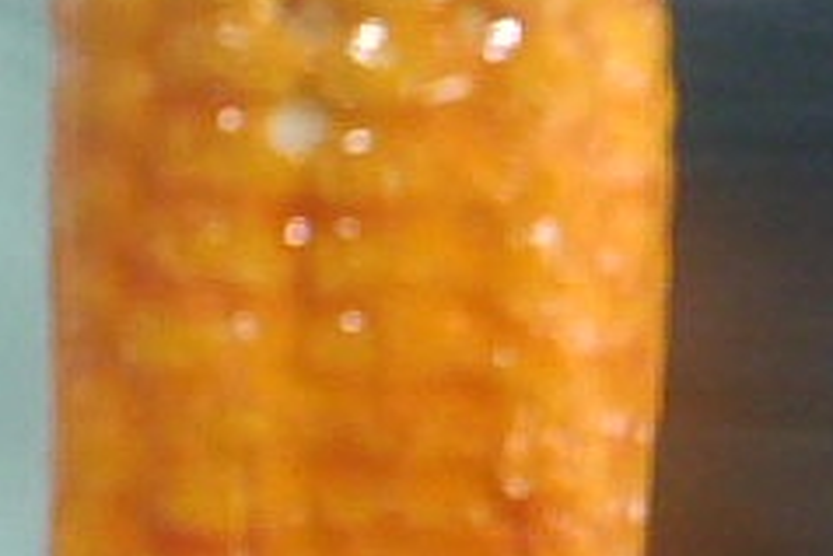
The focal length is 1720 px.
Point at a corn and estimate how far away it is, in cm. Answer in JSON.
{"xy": [362, 54], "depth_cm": 8.2}
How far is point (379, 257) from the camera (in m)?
0.083
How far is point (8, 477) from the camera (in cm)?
23.5
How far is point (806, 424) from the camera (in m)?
0.181
